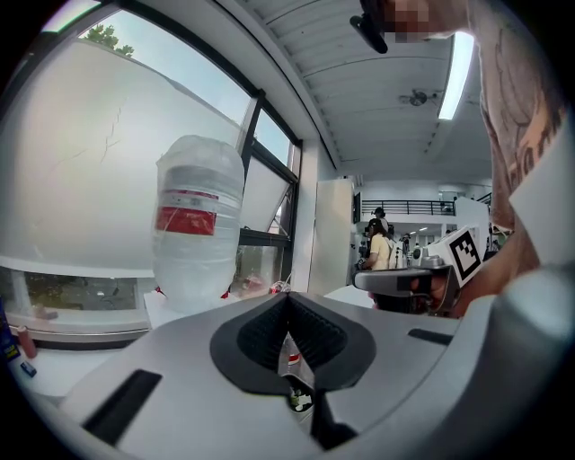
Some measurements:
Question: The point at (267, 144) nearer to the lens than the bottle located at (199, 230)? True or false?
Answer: False

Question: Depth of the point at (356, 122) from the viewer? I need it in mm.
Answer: About 1629 mm

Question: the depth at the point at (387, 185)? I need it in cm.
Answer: About 545.3 cm

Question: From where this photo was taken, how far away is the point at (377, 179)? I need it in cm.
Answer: About 548.7 cm

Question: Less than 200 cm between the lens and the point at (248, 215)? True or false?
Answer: True

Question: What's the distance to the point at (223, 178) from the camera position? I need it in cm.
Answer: About 31.3 cm

